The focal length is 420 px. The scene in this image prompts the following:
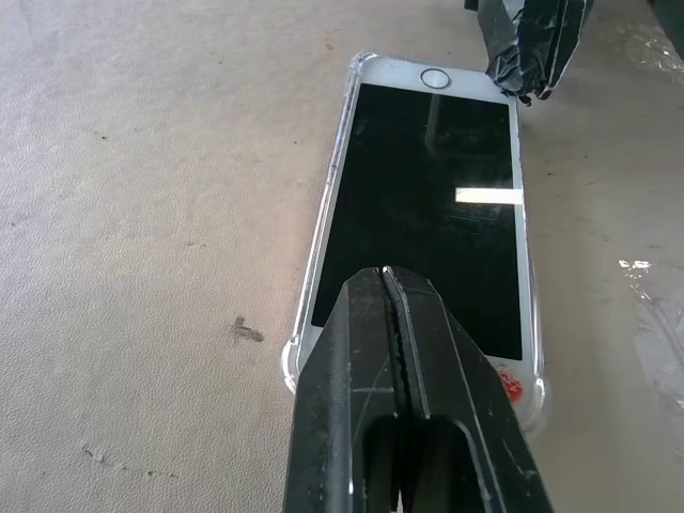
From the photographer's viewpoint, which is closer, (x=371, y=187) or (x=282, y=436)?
(x=282, y=436)

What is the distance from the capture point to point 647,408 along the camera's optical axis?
10.9 cm

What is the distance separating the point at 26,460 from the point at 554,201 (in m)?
0.16

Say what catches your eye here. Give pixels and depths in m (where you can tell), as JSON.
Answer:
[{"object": "white smartphone", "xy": [428, 204], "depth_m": 0.128}, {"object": "clear plastic phone case", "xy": [321, 229]}]

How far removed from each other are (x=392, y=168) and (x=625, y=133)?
0.10 meters

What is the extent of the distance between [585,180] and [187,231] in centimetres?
13.4

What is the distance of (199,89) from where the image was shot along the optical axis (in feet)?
0.48

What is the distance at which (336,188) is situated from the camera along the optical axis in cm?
12.7

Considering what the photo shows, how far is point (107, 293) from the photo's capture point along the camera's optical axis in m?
0.11

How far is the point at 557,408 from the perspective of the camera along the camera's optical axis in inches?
4.13

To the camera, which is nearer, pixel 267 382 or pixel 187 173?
pixel 267 382

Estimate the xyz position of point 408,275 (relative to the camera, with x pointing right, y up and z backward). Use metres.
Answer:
(0.015, -0.004, -0.096)

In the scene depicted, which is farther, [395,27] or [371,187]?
[395,27]

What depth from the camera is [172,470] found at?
0.09 meters

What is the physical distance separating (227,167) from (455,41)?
118 millimetres

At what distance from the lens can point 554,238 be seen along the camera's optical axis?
0.435ft

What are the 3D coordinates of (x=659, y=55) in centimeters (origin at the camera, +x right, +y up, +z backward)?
(15.0, 9.6, -19.6)

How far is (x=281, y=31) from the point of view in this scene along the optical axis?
0.558ft
